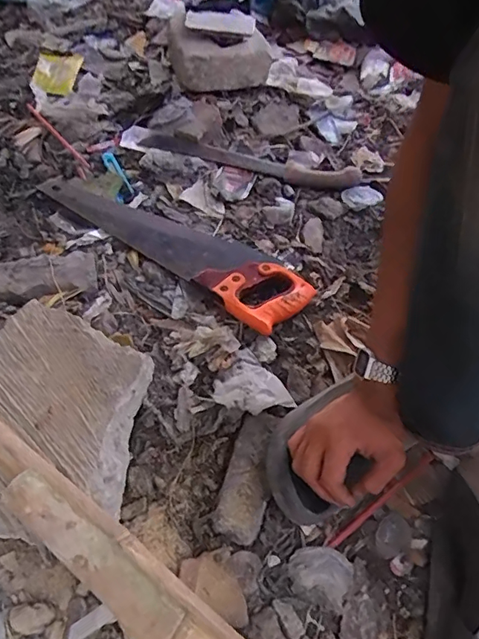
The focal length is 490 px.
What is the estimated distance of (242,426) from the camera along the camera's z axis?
23.41 inches

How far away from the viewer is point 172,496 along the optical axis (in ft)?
1.891

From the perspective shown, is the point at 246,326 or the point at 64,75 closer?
the point at 246,326

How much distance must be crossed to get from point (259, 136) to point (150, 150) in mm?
205

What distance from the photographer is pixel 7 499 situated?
1.390 ft

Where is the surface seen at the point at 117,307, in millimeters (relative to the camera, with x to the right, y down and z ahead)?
(-178, -17, 706)

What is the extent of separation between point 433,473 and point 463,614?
15.2 cm

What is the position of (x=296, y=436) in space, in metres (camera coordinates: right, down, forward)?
(0.064, 0.132, 0.545)

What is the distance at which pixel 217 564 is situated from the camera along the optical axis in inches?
21.03

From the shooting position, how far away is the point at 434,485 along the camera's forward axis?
22.73 inches

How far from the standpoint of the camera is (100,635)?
0.509 meters

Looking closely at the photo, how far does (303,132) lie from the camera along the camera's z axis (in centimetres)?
95.7

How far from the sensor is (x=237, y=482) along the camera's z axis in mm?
562

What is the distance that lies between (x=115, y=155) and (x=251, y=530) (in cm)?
70.7

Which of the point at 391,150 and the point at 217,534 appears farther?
the point at 391,150

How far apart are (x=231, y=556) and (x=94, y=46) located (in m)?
1.089

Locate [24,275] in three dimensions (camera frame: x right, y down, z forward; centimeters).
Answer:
(-32.1, -6.5, 71.7)

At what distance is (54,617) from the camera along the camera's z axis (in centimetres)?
51.4

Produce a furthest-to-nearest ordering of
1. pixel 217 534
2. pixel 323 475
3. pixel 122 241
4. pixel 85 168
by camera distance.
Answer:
pixel 85 168 → pixel 122 241 → pixel 217 534 → pixel 323 475

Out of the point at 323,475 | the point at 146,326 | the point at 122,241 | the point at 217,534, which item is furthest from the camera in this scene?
the point at 122,241

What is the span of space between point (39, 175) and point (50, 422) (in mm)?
506

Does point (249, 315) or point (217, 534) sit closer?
point (217, 534)

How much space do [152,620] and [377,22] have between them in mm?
473
